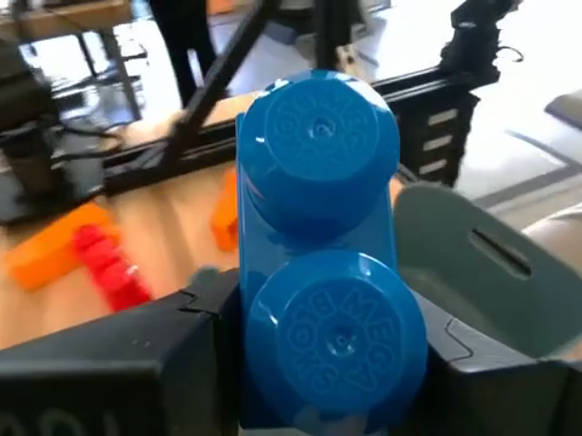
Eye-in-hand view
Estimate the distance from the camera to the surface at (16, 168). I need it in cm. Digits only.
38.7

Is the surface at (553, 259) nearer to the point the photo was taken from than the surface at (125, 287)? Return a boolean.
true

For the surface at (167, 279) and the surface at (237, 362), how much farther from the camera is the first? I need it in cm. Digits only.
28.2

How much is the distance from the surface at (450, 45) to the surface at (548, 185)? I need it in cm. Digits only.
139.7

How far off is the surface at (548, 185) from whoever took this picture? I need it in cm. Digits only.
170.5

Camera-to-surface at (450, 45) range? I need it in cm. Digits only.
59.9

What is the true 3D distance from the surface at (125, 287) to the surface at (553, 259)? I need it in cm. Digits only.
27.1

